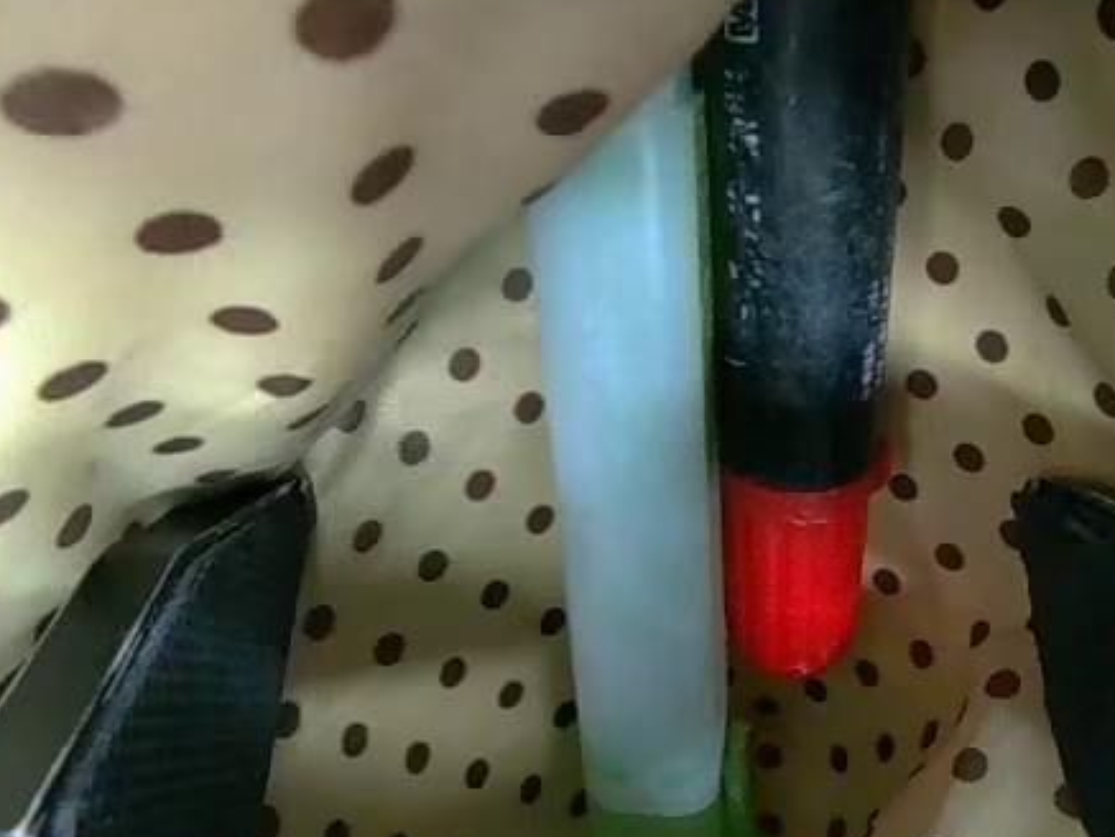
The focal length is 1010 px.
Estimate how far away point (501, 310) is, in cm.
10.4
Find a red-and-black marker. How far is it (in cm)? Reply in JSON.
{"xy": [804, 62], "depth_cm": 7.9}
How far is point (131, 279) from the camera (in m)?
0.062
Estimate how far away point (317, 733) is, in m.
0.107
